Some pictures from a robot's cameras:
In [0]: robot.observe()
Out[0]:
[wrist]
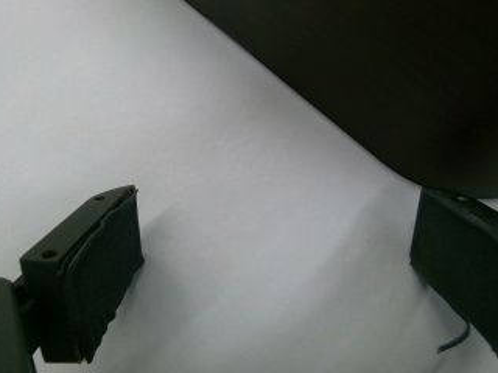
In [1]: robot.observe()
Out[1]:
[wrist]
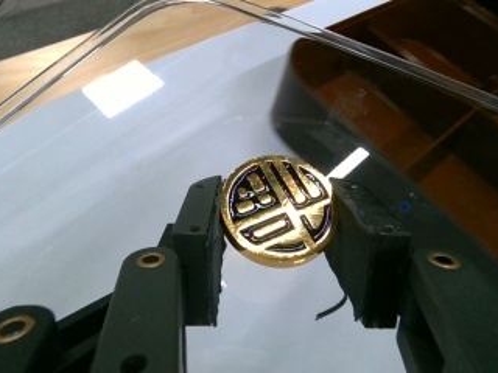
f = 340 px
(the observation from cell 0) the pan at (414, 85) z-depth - 8.8 cm
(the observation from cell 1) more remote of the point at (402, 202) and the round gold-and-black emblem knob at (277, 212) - The point at (402, 202)
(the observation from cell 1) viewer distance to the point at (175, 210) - 24.1 cm
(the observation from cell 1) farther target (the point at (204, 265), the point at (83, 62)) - The point at (83, 62)
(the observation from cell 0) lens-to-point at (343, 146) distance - 12.1 cm
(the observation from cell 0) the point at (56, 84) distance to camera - 13.6 cm
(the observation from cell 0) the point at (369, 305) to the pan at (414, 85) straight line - 6.1 cm
